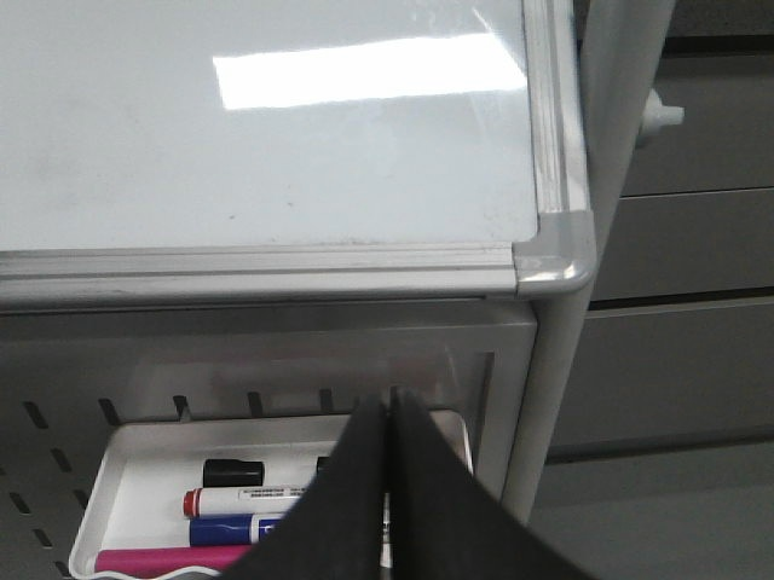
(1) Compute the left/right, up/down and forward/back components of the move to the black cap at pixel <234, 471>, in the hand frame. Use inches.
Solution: 3.4 inches to the left; 5.7 inches down; 6.8 inches forward.
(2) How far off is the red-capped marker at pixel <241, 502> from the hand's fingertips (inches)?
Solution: 9.0 inches.
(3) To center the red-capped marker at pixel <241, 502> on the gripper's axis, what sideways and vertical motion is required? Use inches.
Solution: 3.1 inches to the left; 5.9 inches down.
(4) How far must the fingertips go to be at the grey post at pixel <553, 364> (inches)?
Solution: 7.8 inches.
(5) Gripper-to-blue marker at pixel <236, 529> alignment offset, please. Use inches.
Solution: 3.0 inches to the left; 6.1 inches down.
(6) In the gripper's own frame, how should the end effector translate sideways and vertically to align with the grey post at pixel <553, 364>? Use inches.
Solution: 3.3 inches to the right; 2.9 inches down.
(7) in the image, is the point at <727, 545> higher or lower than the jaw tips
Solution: Lower.
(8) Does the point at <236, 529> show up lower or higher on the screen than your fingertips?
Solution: Lower.
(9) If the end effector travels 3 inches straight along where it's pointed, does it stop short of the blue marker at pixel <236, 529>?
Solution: Yep.
